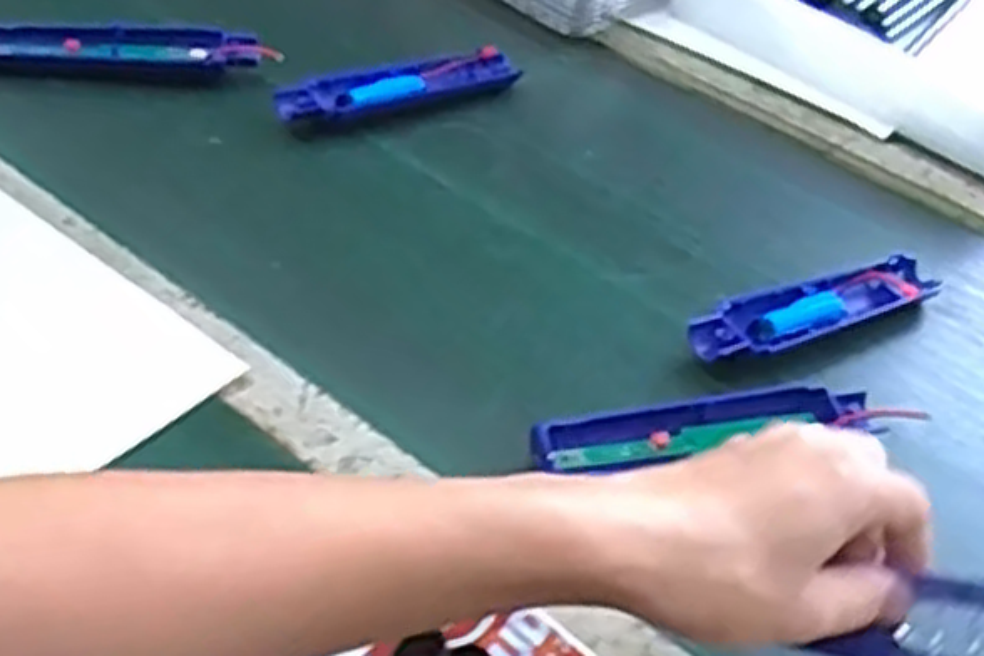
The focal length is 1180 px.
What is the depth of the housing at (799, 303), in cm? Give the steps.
Edges: (691, 347), (940, 281)
Real size ≈ 14.1 cm
Size in the image = √((940 − 691)² + (347 − 281)²) = 258 px
Distance = focal length × real size / size in the image = 1180 × 14.1 / 258 = 64.5 cm
